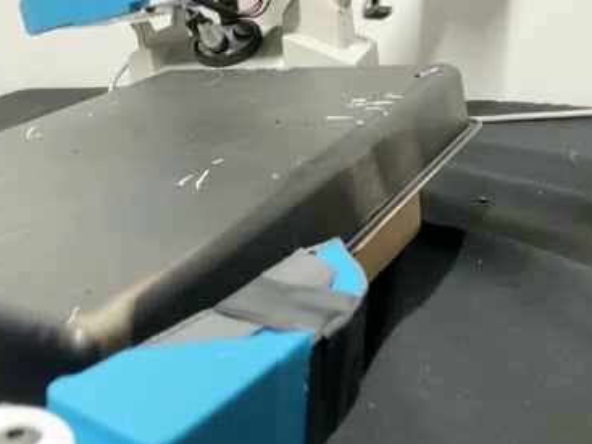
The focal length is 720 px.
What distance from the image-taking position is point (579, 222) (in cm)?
50.1

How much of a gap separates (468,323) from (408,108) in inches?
4.89

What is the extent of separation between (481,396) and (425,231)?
178mm

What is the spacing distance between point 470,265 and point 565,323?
0.079 metres

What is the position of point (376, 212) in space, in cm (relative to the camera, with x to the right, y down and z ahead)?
(4.2, -0.5, 38.2)

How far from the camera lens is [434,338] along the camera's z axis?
1.300ft

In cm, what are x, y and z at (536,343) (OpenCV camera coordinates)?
(12.0, 6.1, 38.4)

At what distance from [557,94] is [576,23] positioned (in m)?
0.074

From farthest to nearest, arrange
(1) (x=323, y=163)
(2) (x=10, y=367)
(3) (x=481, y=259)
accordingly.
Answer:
1. (3) (x=481, y=259)
2. (1) (x=323, y=163)
3. (2) (x=10, y=367)

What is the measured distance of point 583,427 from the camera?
0.327m

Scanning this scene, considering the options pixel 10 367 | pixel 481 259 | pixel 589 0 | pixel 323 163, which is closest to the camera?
pixel 10 367

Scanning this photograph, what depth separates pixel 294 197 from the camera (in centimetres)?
31.3

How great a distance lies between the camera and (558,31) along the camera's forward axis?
0.765 metres

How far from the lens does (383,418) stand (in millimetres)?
343

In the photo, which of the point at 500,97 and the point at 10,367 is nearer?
the point at 10,367

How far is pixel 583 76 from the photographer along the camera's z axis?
0.771m

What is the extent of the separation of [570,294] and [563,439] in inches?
4.69

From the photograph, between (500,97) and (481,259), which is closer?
(481,259)

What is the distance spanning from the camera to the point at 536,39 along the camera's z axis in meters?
0.779

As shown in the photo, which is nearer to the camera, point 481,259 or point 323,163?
point 323,163

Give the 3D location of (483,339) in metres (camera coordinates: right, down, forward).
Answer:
(0.096, 0.061, 0.390)

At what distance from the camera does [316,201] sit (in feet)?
1.080
